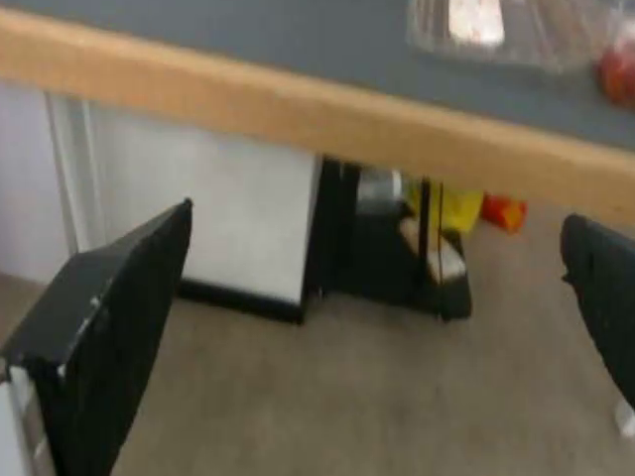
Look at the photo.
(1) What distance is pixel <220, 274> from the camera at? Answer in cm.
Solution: Maybe 122.0 centimetres.
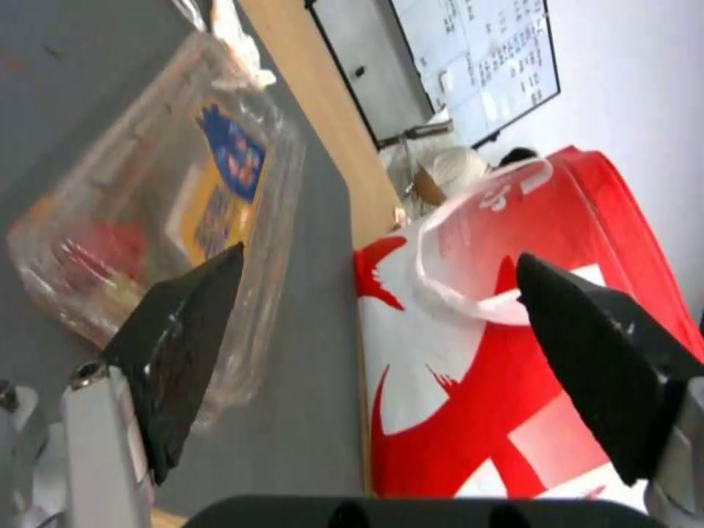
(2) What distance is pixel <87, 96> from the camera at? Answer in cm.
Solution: Maybe 19.6 centimetres.
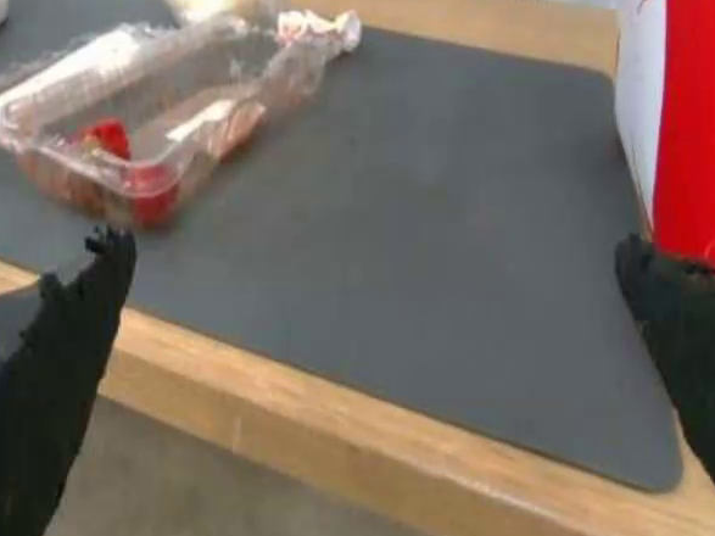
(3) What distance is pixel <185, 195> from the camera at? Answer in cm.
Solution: Maybe 30.5 centimetres.
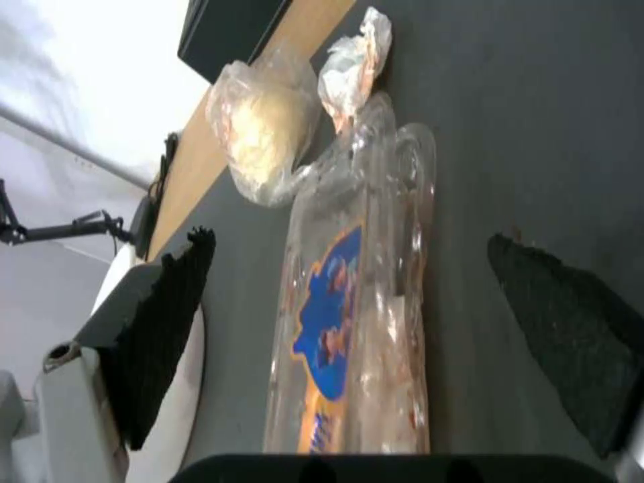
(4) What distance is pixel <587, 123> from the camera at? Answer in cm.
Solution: Maybe 14.0 centimetres.
